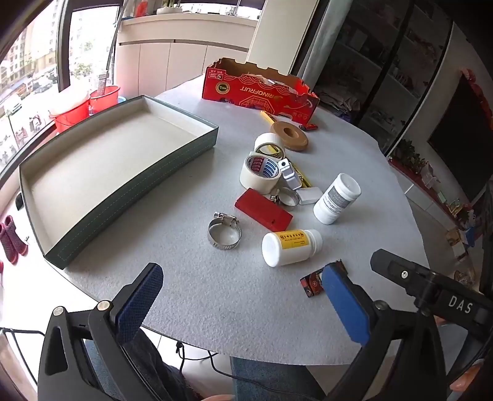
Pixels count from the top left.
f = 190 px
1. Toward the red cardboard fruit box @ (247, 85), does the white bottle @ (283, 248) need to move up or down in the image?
up
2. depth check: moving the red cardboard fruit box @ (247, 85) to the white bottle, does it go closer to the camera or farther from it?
closer
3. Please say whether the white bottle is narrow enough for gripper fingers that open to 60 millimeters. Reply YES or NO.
YES
